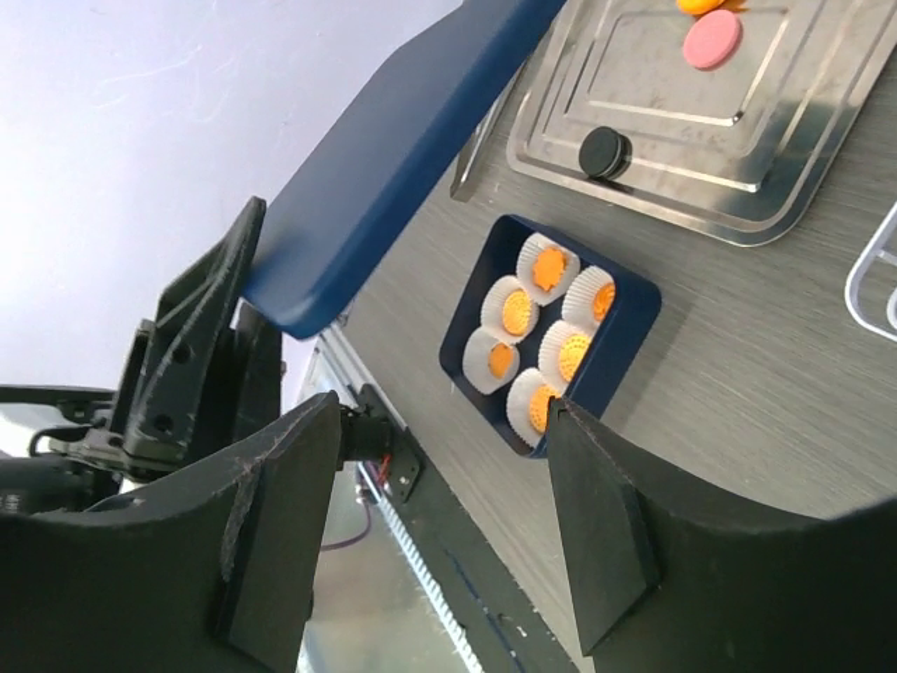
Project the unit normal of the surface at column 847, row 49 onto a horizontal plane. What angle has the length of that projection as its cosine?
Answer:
90 degrees
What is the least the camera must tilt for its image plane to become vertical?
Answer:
36 degrees
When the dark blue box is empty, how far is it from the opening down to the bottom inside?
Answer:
2 inches
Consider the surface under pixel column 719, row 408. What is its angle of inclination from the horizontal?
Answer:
0 degrees
